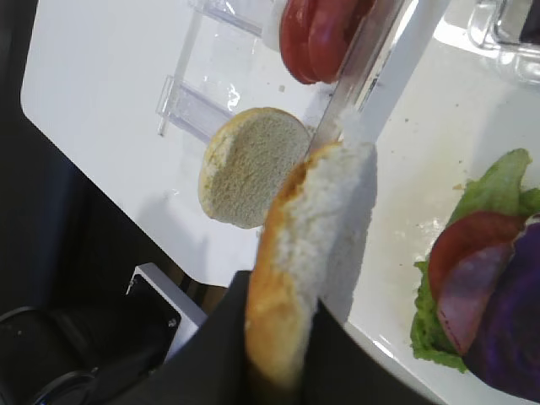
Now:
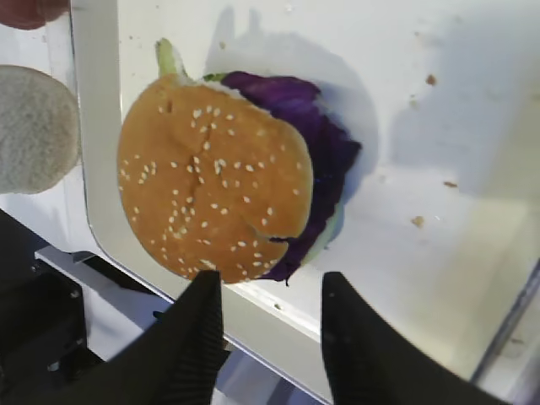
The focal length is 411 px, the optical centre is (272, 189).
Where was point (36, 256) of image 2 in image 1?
[137, 271]
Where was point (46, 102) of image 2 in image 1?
[293, 150]
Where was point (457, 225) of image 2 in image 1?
out of view
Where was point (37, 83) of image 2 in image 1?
[296, 132]
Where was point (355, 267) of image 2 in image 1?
out of view
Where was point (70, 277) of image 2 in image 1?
[172, 304]
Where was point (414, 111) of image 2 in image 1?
out of view
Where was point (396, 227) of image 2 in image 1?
out of view
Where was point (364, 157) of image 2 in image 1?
out of view
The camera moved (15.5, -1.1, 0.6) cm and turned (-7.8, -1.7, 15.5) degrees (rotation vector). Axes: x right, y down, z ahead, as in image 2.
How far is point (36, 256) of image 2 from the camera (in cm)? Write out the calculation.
Same point in image 1: (137, 271)
Lens distortion: small
Corrected for the turn = (137, 271) rotated by (7.8, 1.7, -15.5) degrees = (172, 244)
Disparity in x = 172 - 36 = 136 px
Pixels from centre = 172 - 272 = -100 px
Depth = (focal length * move right - pixels from centre * move ahead) / disparity = (411 * 15.5 - (-100) * 0.6) / 136 = (6370.5 - (-60)) / 136 = 6430.5 / 136 = 47.3 cm
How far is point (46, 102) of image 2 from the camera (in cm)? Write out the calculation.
Same point in image 1: (293, 150)
Lens distortion: small
Corrected for the turn = (293, 150) rotated by (7.8, 1.7, -15.5) degrees = (287, 87)
Disparity in x = 287 - 46 = 241 px
Pixels from centre = 287 - 272 = 15 px
Depth = (focal length * move right - pixels from centre * move ahead) / disparity = (411 * 15.5 - 15 * 0.6) / 241 = (6370.5 - 9) / 241 = 6361.5 / 241 = 26.4 cm
